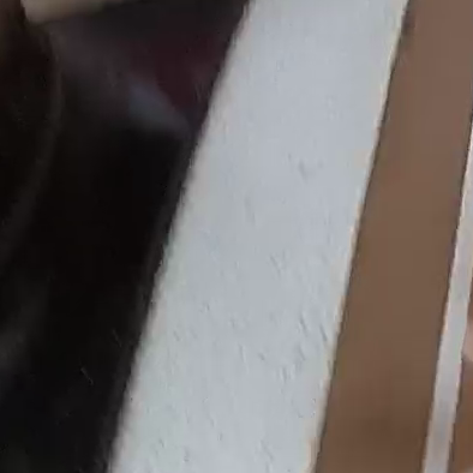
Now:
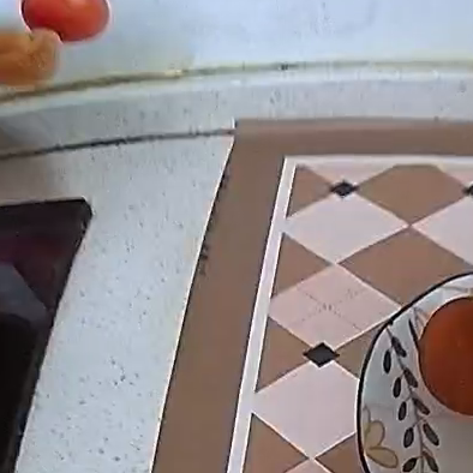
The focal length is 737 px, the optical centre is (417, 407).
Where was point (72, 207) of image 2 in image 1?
out of view
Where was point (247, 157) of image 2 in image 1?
out of view
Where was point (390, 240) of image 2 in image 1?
out of view
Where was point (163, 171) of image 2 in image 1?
out of view
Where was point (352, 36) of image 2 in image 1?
out of view
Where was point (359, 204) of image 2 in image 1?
out of view
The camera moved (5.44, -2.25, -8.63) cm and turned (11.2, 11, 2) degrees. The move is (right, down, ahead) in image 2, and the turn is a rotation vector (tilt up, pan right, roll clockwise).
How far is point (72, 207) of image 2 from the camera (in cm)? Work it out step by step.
Match in image 1: out of view, so can't triangulate
Depth by eye ≈ 44.7 cm
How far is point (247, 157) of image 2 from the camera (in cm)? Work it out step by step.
Match in image 1: out of view, so can't triangulate
Depth by eye ≈ 46.3 cm
